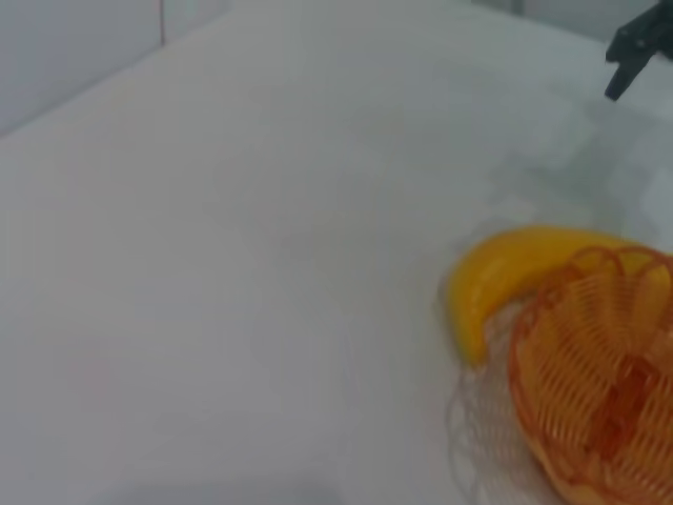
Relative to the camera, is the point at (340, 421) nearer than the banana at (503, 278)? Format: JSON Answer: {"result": true}
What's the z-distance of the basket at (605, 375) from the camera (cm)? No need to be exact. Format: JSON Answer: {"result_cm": 34}
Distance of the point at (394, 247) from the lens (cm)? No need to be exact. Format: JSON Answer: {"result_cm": 41}
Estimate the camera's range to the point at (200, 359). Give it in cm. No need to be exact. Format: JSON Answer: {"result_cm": 32}
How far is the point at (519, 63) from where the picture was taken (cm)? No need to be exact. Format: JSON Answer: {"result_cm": 66}
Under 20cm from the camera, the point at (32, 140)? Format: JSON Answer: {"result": false}
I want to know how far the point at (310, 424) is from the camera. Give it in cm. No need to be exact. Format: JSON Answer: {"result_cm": 30}
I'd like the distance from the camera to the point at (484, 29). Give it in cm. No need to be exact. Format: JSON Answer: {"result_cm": 72}
